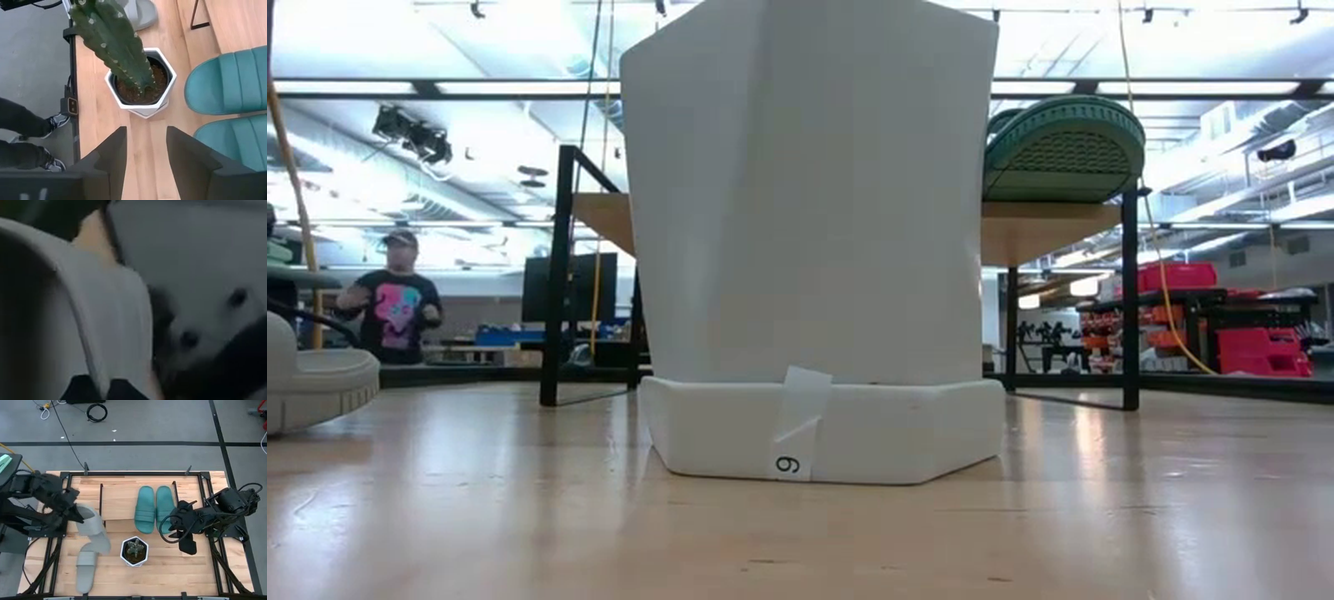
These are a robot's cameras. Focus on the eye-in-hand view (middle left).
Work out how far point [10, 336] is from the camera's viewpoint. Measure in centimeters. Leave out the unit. 14
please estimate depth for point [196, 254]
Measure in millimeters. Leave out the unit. 2126
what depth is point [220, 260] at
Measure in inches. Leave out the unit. 86
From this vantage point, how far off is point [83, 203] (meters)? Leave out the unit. 0.30
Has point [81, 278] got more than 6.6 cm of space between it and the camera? yes
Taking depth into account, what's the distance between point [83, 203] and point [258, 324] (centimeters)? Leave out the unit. 101
